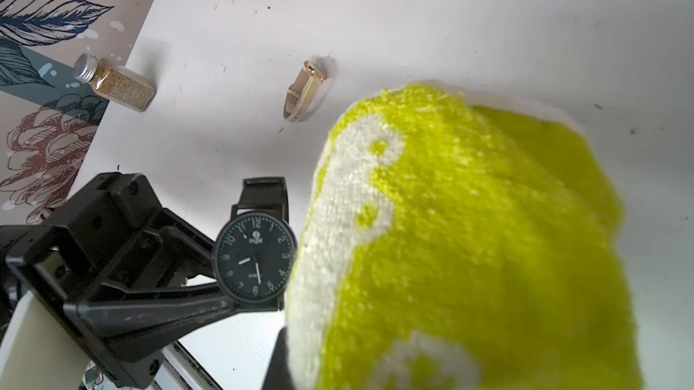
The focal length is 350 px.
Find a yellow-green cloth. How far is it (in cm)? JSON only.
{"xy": [478, 195], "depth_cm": 7.4}
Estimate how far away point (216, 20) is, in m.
0.582
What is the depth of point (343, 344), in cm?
6.6
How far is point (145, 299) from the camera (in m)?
0.165
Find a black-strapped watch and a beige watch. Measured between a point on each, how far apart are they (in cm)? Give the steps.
Black-strapped watch: pixel (256, 240), depth ≈ 15.7 cm
Beige watch: pixel (300, 95), depth ≈ 44.2 cm
Gap across the image ≈ 10.4 cm
Depth gap = 44.2 - 15.7 = 28.5 cm
Straight-line distance = √(gap across the image² + depth gap²) = √(10.4² + 28.5²) = 30.3 cm
